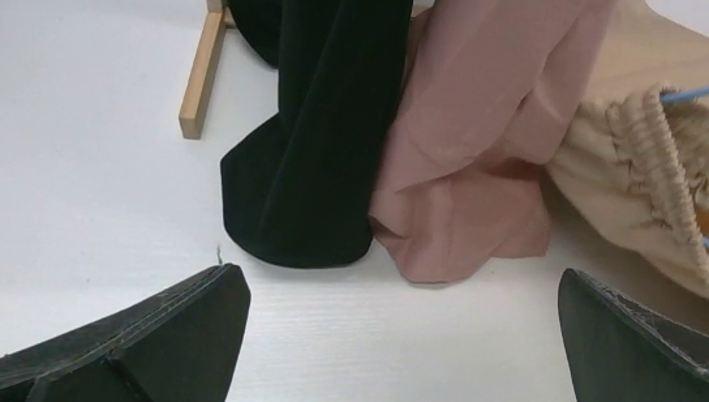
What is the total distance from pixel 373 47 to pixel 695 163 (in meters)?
0.183

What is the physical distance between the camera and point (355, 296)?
38.9cm

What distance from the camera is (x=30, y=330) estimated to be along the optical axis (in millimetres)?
359

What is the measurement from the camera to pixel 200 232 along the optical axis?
1.333ft

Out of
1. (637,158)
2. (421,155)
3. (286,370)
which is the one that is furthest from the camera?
(286,370)

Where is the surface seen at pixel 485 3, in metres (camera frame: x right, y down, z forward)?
(0.058, -0.087, 0.245)

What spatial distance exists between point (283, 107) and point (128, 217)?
15.4 cm

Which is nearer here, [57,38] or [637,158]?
[637,158]

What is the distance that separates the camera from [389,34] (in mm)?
259

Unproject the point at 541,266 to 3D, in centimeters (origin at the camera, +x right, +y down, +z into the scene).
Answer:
(14.2, 5.0, 41.6)

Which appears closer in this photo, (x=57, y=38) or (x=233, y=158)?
(x=233, y=158)

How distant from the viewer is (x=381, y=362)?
0.365m

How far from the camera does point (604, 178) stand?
304 mm

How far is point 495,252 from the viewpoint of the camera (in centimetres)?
41.5

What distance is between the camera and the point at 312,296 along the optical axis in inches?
15.21

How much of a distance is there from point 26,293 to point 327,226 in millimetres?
190

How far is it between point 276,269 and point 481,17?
0.732 ft

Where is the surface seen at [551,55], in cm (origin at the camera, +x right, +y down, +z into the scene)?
(9.9, -7.3, 27.5)

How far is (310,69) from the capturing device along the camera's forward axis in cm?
29.1

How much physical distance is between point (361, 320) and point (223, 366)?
250mm

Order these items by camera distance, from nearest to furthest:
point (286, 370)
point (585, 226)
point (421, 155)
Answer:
1. point (421, 155)
2. point (286, 370)
3. point (585, 226)

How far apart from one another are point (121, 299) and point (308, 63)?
0.655 ft
